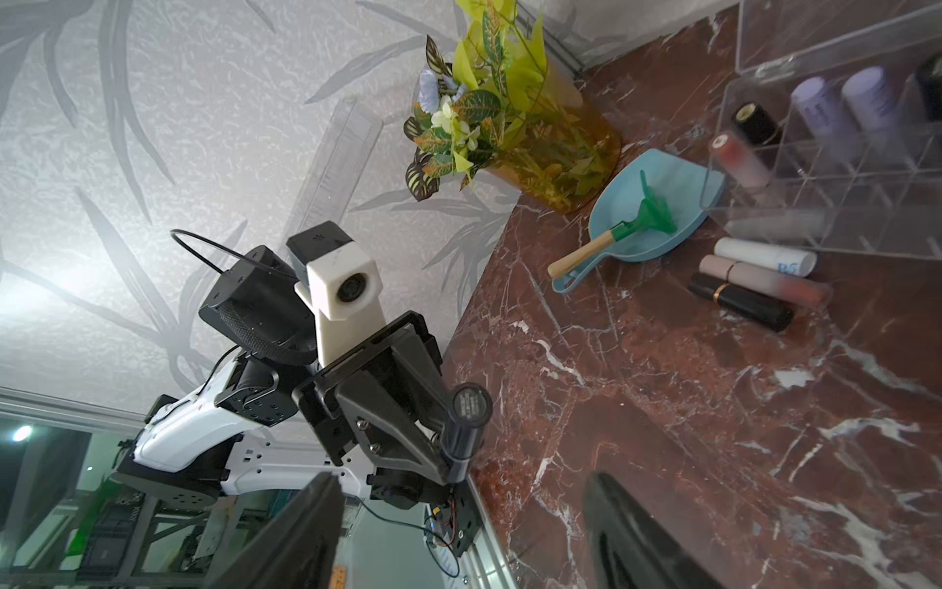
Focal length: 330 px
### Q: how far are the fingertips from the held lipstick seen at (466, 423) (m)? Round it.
About 0.05 meters

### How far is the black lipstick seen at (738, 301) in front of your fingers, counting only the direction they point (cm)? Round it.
About 19 centimeters

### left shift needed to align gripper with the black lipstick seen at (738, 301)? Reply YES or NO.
NO

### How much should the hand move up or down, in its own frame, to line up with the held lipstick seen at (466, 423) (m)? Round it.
Down: 0.02 meters

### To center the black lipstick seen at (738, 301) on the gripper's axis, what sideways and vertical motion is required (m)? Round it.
Right: 0.24 meters, then down: 0.04 meters

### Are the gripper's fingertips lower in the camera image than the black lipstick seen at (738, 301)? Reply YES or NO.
YES

